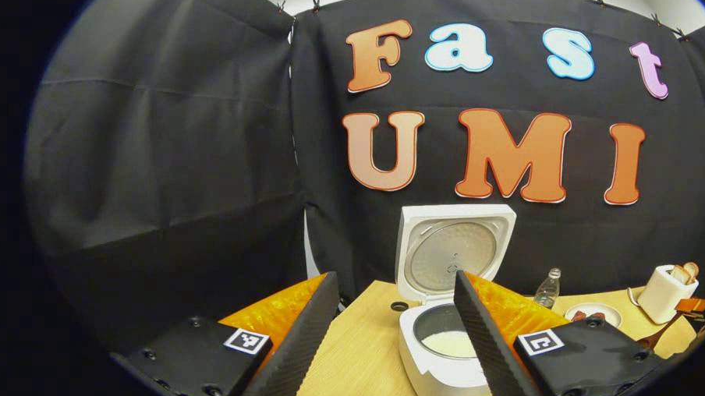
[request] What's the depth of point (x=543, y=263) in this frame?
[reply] ~0.639 m
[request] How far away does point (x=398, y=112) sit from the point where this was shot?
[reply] ~0.804 m
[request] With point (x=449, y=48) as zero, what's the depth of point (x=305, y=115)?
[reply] ~0.358 m
